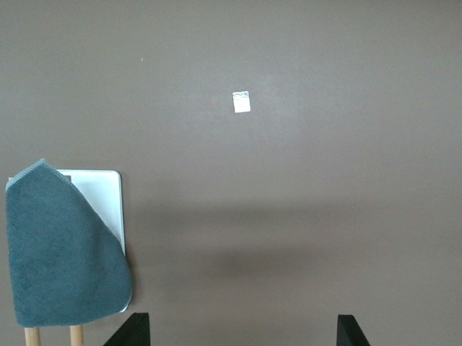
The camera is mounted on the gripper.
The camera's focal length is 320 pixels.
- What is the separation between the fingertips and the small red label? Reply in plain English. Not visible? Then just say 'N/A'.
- N/A
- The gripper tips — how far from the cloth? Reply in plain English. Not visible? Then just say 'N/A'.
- Estimated at 35.0cm.
